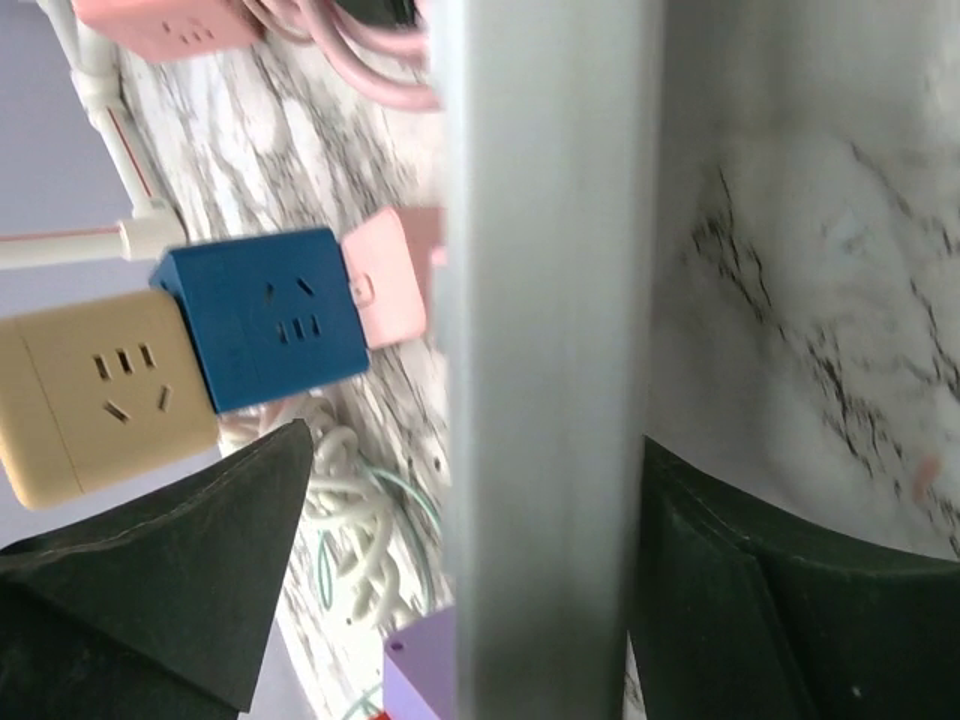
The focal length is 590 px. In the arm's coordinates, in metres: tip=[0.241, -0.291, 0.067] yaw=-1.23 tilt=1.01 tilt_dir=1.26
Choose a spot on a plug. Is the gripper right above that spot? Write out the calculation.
Plug: pixel (105, 404)
Where the gripper would land: (597, 393)
Offset right in the image ~ -0.095 m
Offset up in the image ~ -0.004 m
Image right, in the arm's axes = (cos(yaw), sin(yaw)) = (cos(-1.23), sin(-1.23)) = (0.334, -0.942)
Image up, in the arm's axes = (-sin(yaw), cos(yaw)) = (0.942, 0.334)
Move = offset right * image right + offset up * image up = -0.095 * (0.334, -0.942) + (-0.004) * (0.942, 0.334) = (-0.035, 0.088) m
New position = tip + move = (0.241, -0.291) + (-0.035, 0.088) = (0.206, -0.203) m
Length of the move = sqrt((-0.035)**2 + 0.088**2) = 0.095 m
Lined up (within 0.02 m)? 0.095 >= 0.02, so no
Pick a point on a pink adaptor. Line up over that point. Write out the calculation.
Pink adaptor: pixel (387, 251)
Where the gripper would land: (597, 393)
Offset right in the image ~ -0.071 m
Offset up in the image ~ 0.038 m
Image right, in the arm's axes = (cos(yaw), sin(yaw)) = (cos(-1.23), sin(-1.23)) = (0.334, -0.942)
Image up, in the arm's axes = (-sin(yaw), cos(yaw)) = (0.942, 0.334)
Move = offset right * image right + offset up * image up = -0.071 * (0.334, -0.942) + 0.038 * (0.942, 0.334) = (0.012, 0.080) m
New position = tip + move = (0.241, -0.291) + (0.012, 0.080) = (0.253, -0.211) m
Length of the move = sqrt(0.012**2 + 0.080**2) = 0.081 m
Lined up before the move (within 0.02 m)? 0.081 >= 0.02, so no
